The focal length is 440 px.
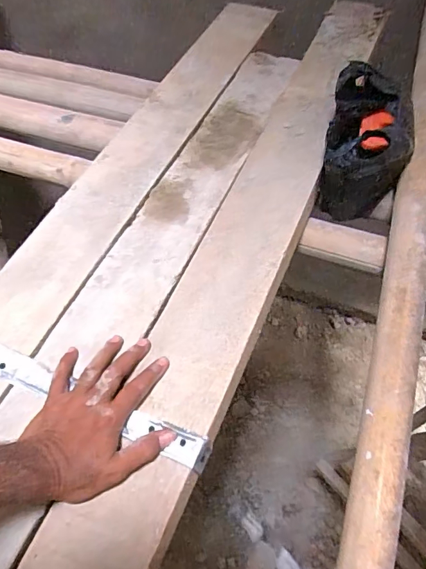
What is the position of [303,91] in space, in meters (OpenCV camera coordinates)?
(0.167, -0.354, 0.814)

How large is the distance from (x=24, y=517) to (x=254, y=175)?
53.6 centimetres

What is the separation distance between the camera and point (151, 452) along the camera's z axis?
1.468 ft

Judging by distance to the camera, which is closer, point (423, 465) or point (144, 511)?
point (144, 511)

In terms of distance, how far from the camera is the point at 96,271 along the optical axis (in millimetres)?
602

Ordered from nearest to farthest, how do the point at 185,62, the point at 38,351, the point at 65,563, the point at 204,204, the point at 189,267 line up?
the point at 65,563, the point at 38,351, the point at 189,267, the point at 204,204, the point at 185,62

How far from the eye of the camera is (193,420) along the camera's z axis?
47.7cm

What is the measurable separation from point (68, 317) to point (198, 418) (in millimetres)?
216

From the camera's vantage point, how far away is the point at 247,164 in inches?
27.74

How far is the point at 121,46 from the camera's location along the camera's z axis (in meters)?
1.537

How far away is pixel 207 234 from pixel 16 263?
268 millimetres

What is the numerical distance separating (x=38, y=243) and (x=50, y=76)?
60.1 centimetres

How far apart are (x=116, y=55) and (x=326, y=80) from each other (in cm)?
102.8

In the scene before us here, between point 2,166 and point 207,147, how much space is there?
1.467 feet

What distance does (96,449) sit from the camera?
0.433 meters

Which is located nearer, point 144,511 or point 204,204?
point 144,511

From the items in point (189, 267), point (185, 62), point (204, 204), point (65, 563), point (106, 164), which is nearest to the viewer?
point (65, 563)

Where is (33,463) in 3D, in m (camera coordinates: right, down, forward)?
(-0.161, 0.162, 0.396)

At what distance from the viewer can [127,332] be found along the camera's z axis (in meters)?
0.542

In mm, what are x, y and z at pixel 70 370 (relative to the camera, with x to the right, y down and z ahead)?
(-163, 99, 506)

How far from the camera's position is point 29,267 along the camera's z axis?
610 mm

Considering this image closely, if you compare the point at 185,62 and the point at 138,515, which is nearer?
the point at 138,515

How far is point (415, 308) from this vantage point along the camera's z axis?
0.560 m
